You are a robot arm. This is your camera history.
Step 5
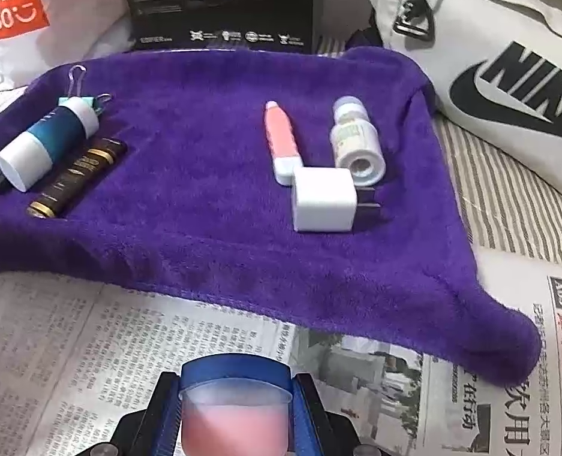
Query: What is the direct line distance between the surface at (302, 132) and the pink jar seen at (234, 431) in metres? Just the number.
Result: 0.202
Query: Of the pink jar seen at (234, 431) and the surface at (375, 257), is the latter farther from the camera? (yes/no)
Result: yes
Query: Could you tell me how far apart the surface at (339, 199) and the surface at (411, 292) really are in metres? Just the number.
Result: 0.060
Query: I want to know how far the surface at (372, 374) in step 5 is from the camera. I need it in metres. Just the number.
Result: 0.145
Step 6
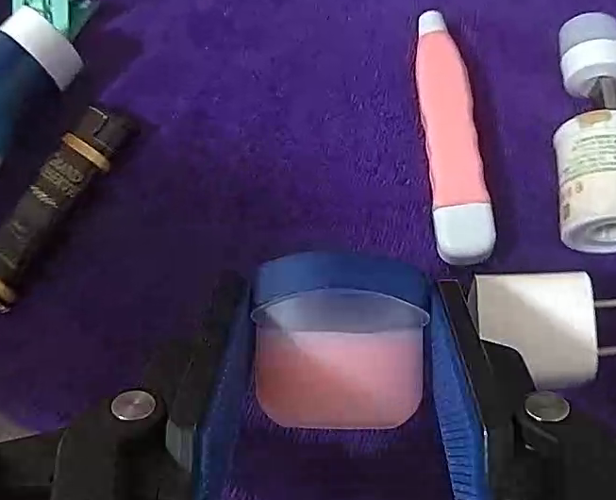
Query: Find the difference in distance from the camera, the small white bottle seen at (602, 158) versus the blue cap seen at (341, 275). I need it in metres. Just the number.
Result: 0.021
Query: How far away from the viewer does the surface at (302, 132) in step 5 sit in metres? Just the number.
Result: 0.251
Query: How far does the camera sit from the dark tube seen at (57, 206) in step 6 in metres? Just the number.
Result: 0.180
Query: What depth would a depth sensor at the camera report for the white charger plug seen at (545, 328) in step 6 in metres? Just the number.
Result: 0.124
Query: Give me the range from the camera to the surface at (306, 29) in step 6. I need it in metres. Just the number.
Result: 0.200
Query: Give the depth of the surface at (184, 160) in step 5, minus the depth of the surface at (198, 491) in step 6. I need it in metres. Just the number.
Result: 0.156
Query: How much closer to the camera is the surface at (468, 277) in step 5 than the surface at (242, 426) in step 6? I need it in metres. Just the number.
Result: 0.026
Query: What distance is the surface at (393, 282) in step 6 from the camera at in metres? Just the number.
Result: 0.113
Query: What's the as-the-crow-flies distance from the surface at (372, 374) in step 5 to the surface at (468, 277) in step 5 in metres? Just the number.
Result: 0.057
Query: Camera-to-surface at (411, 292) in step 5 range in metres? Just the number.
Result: 0.130
